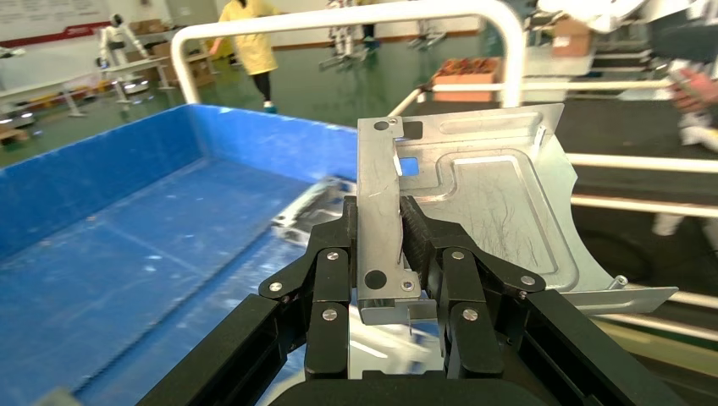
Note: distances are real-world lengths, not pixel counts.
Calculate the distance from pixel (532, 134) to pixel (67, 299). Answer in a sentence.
In the real scene, pixel (532, 134) and pixel (67, 299) are separated by 41.6 cm, point to point.
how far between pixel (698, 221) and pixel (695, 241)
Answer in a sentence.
Pixel (698, 221) and pixel (695, 241) sit about 13.4 cm from each other.
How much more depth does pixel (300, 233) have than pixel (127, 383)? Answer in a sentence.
Taking pixel (127, 383) as the reference, pixel (300, 233) is farther away by 11.0 cm.
